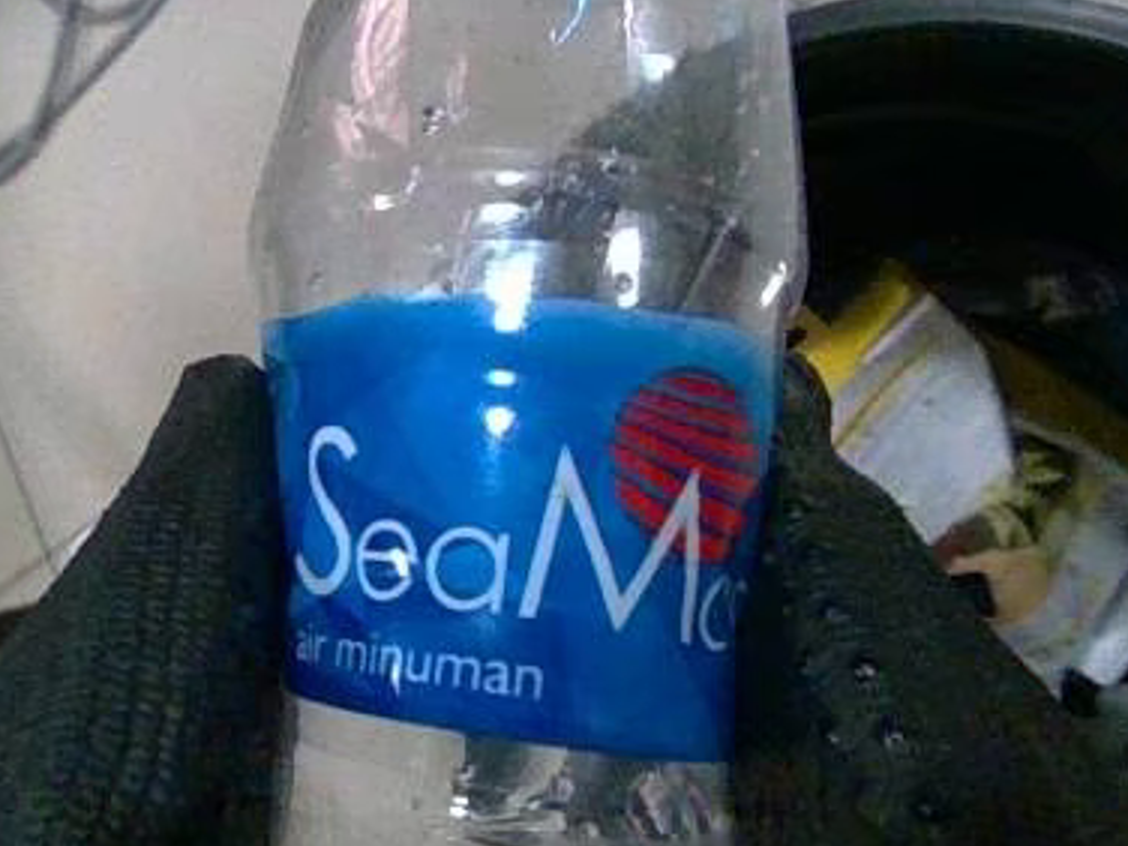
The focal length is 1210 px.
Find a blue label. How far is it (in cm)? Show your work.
Position in the image: (523, 502)
Opposite edges: (284, 488), (748, 548)
Apparent span = √((748 − 284)² + (548 − 488)²) = 468 px
Physical span ≈ 2.9 cm
Depth = focal length × physical span ÷ apparent span = 1210 × 2.9 ÷ 468 = 7.5 cm
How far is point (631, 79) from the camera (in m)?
0.08
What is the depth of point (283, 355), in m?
0.08
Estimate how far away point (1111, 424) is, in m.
0.44
